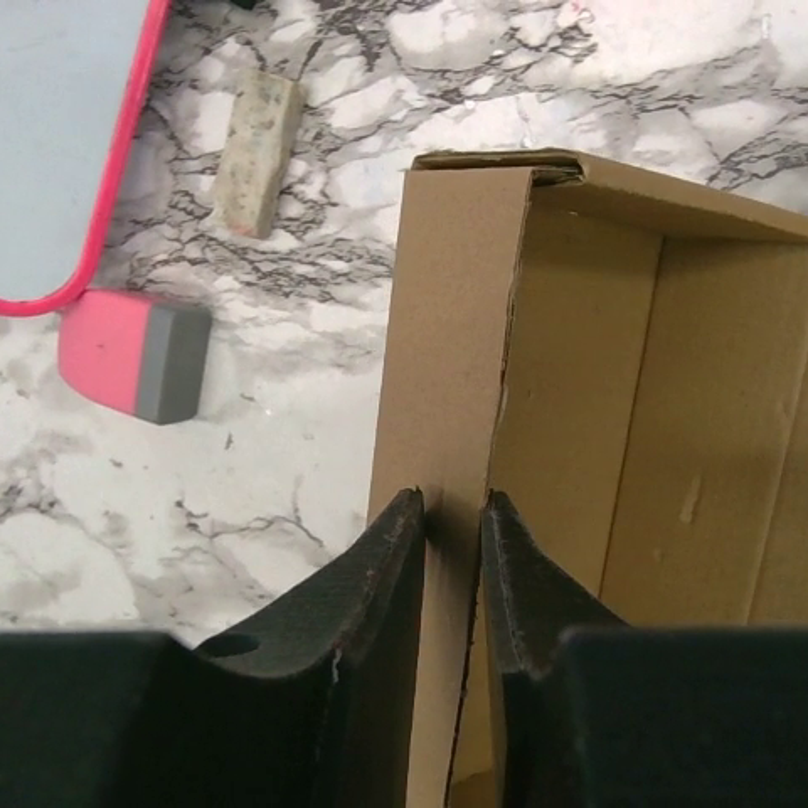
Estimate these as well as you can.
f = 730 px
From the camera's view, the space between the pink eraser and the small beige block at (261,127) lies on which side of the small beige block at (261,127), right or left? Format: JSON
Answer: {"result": "left"}
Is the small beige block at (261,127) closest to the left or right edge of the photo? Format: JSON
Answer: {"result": "left"}
